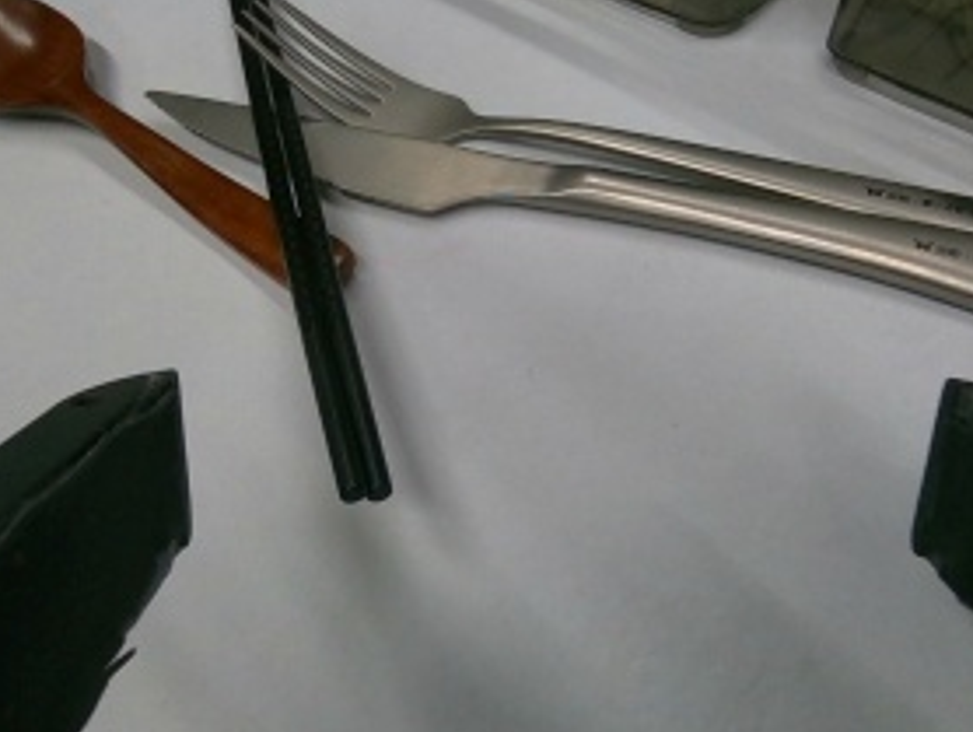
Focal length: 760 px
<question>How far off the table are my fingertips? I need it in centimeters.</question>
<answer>Approx. 2.8 centimeters</answer>
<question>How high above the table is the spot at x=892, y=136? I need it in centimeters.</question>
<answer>Approx. 0.0 centimeters</answer>
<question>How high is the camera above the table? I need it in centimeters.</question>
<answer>Approx. 12.2 centimeters</answer>
